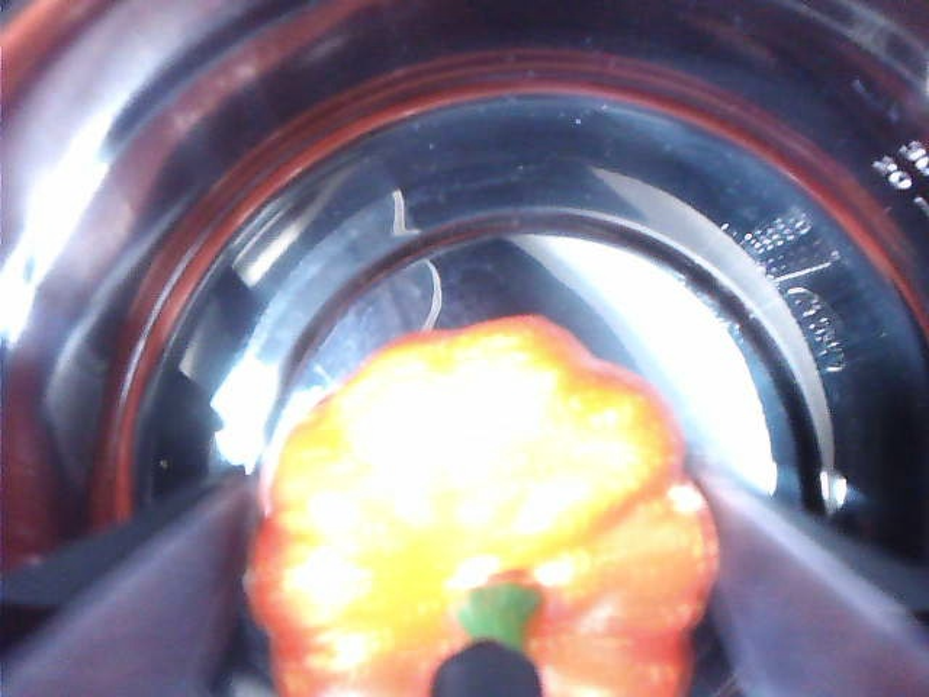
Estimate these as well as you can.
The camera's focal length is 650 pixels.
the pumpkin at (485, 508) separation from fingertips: 31 millimeters
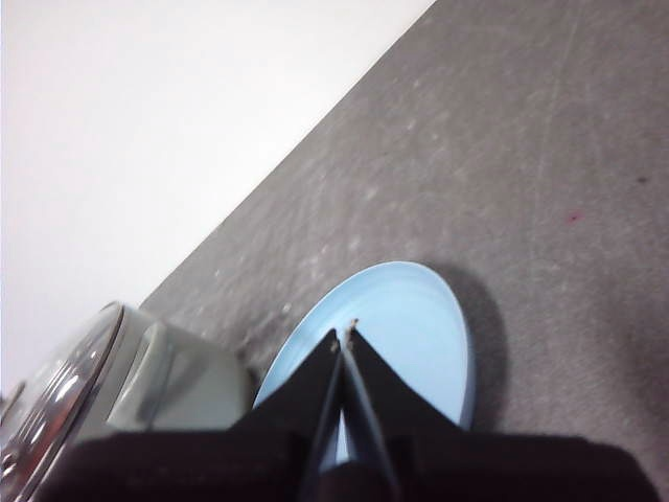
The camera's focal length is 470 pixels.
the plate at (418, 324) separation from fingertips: 178 millimeters
